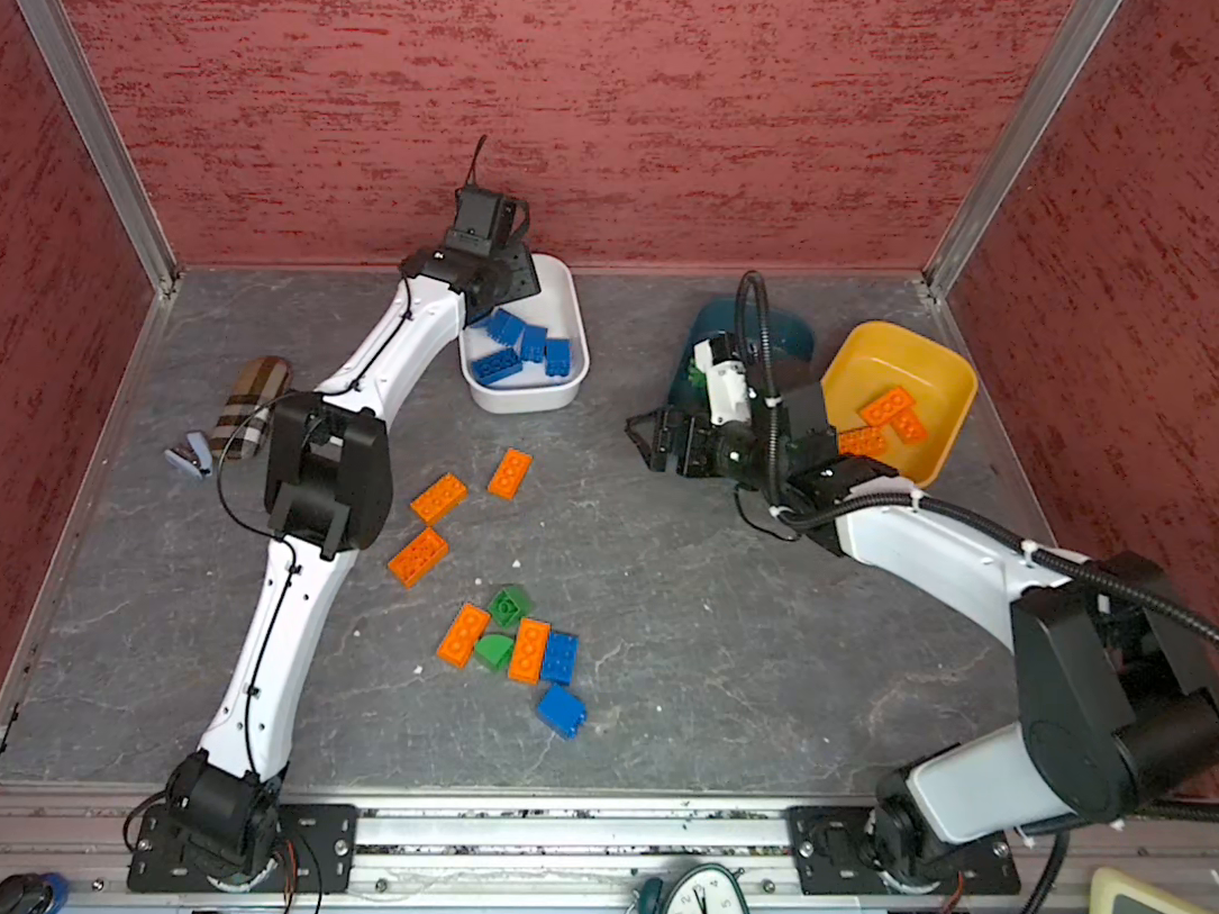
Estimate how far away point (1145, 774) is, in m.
0.441
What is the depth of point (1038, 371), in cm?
104.4
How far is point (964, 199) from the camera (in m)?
1.160
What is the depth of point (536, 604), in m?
0.911
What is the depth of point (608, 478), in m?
1.020
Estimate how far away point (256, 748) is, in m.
0.660
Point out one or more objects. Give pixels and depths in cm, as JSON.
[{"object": "plaid brown cylinder", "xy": [267, 380], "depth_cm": 106.9}, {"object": "green lego", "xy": [510, 605], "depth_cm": 88.7}, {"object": "green lego", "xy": [493, 650], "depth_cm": 85.5}]
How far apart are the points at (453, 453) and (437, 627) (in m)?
0.228
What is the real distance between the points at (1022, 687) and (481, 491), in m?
0.621
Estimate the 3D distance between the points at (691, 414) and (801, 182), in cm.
49.7
